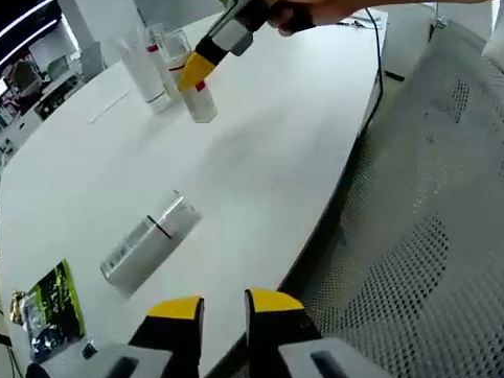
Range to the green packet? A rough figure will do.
The estimated depth of the green packet from the camera is 21 centimeters.
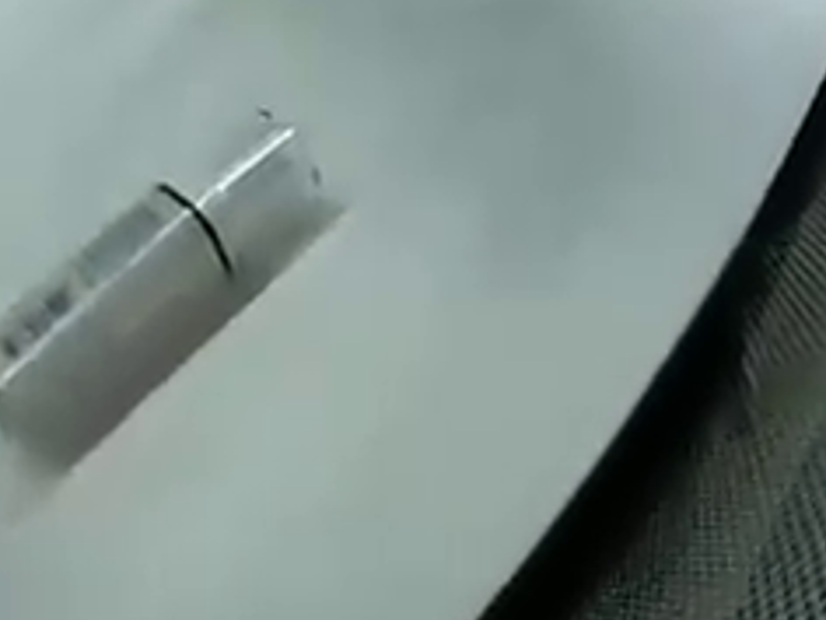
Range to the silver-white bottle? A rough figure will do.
The estimated depth of the silver-white bottle from the camera is 20 centimeters.
